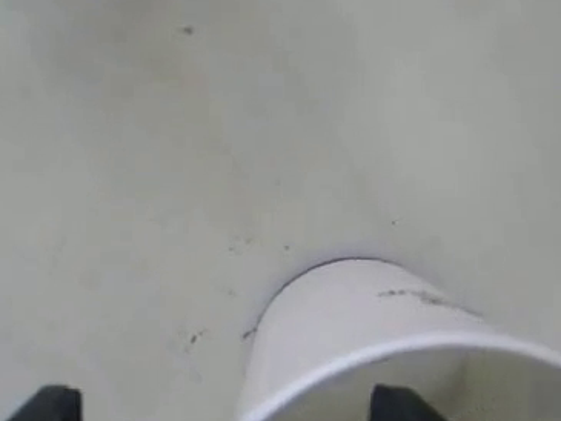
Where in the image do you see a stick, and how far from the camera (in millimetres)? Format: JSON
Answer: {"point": null, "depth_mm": null}
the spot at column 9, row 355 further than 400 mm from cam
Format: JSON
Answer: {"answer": false}
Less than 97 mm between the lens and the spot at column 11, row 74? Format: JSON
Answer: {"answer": false}
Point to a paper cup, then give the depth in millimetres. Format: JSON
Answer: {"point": [326, 324], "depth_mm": 130}
